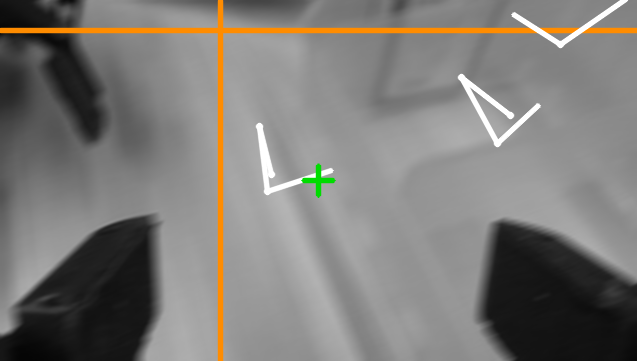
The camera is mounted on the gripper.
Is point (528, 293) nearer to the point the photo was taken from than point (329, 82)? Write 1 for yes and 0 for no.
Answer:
1
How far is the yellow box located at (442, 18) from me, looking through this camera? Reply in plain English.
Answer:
From where the picture was taken, the yellow box located at (442, 18) is about 23 cm away.
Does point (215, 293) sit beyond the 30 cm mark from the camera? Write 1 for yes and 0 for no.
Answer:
0
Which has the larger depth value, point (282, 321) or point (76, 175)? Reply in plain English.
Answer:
Between point (282, 321) and point (76, 175), the one lying at greater depth is point (76, 175).
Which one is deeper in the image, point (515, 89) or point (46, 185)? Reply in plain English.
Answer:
Between point (46, 185) and point (515, 89), the one lying at greater depth is point (515, 89).
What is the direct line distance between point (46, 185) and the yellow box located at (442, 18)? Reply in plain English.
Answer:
The vector from point (46, 185) to the yellow box located at (442, 18) has a length of 21 cm.
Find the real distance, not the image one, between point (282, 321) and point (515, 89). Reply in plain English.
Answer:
As the crow flies, point (282, 321) to point (515, 89) is 20 cm.
